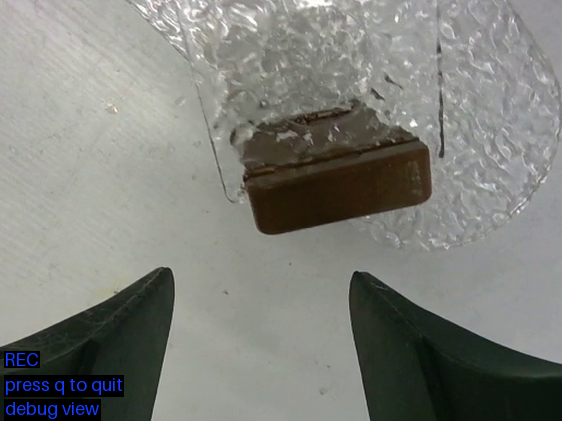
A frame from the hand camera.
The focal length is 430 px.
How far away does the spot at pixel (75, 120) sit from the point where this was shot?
~8.0 inches.

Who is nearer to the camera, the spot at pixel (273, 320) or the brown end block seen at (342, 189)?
The brown end block seen at (342, 189).

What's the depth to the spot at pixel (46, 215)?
~8.7 inches.

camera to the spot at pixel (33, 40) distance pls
~7.4 inches.

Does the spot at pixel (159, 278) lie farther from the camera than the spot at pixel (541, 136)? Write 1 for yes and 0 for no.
0

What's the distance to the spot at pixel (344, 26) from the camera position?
~7.6 inches.

